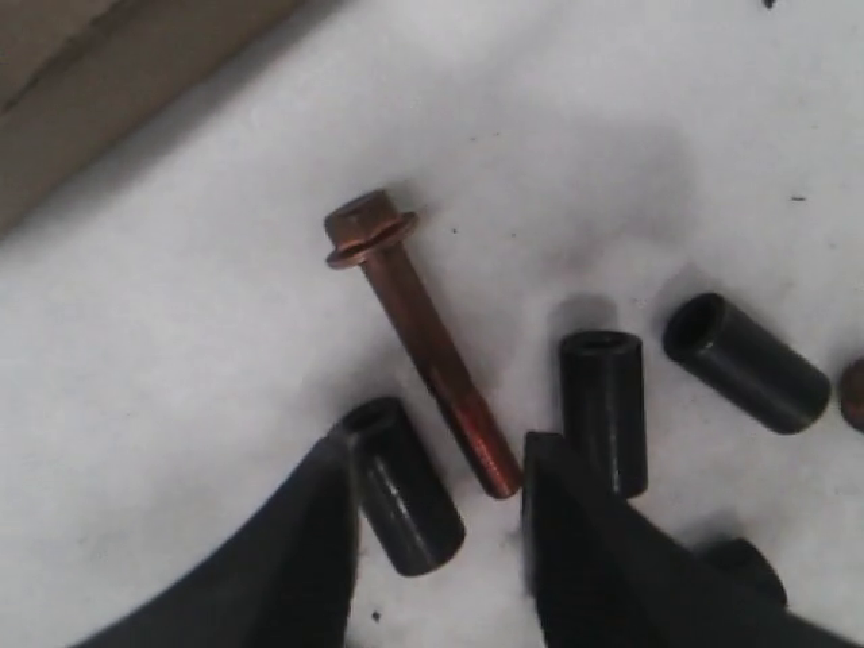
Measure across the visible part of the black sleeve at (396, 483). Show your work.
Real span ~ 3.7 cm
Opposite edges: (358, 409), (439, 566)
Apparent span = sqrt((439 - 358)**2 + (566 - 409)**2) = 177 px
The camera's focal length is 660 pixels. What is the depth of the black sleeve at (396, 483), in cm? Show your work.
Depth = focal length * real span / apparent span = 660 * 3.7 / 177 = 13.8 cm
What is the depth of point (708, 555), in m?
0.167
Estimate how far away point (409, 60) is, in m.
0.133
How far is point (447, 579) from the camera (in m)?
0.157
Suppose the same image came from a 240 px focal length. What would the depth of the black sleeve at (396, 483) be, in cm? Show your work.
Depth = focal length * real span / apparent span = 240 * 3.7 / 177 = 5.0 cm
